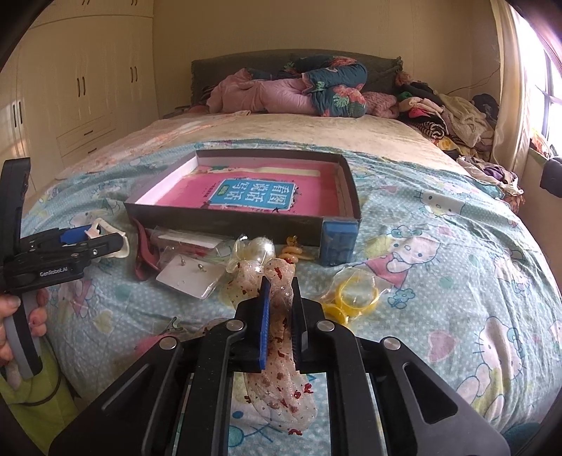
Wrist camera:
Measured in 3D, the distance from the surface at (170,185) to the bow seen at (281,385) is 36.4 cm.
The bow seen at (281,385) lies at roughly 8.4 cm from the camera.
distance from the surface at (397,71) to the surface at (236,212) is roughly 219.9 cm
